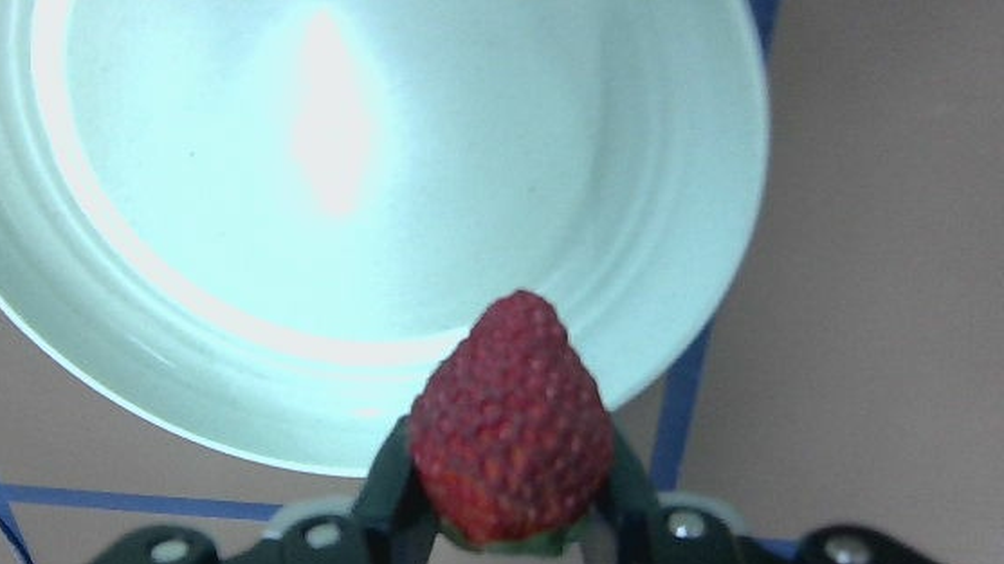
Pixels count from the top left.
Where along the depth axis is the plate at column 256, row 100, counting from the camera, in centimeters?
21.1cm
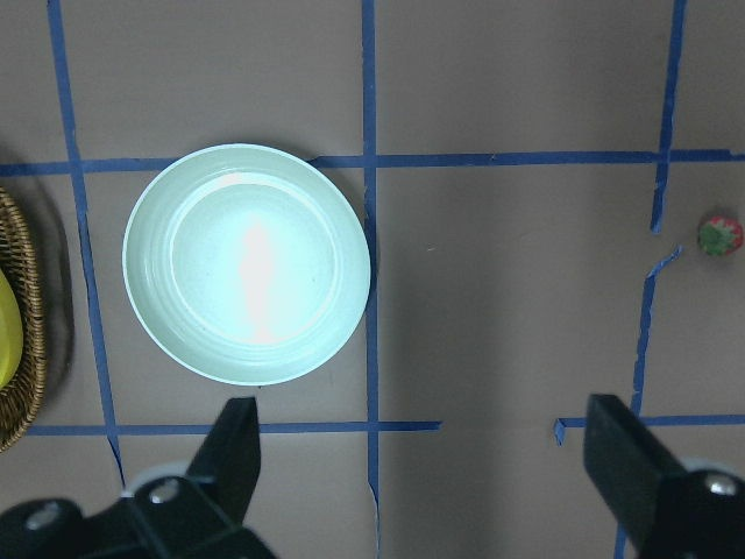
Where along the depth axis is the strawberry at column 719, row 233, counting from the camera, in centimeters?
43.2cm
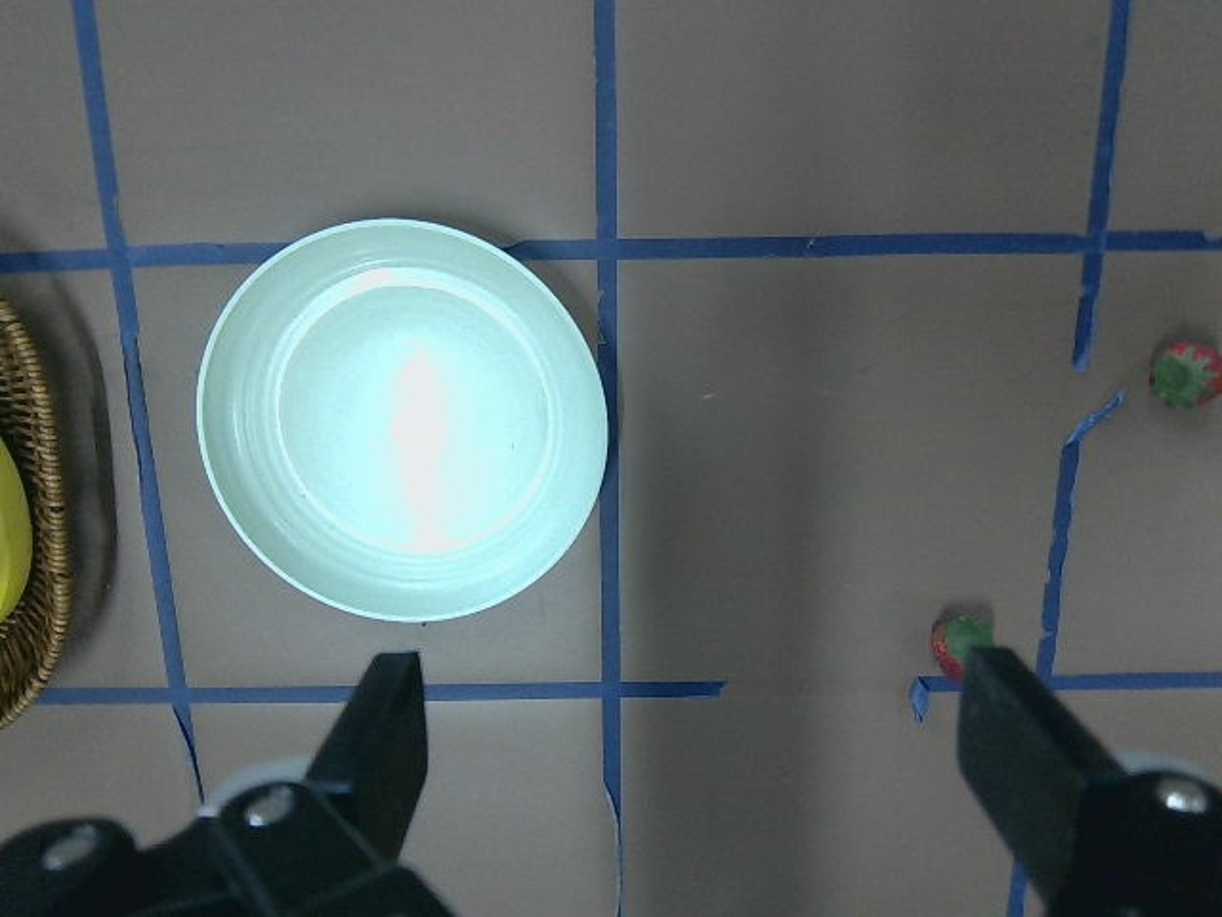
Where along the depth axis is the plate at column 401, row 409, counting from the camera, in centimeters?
44.8cm
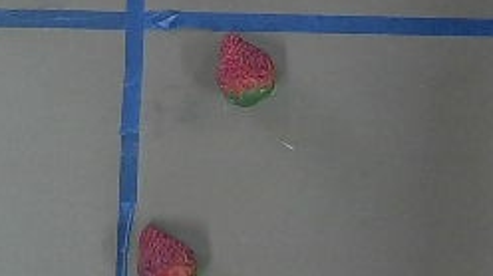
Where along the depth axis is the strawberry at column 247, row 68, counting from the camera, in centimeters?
48.1cm
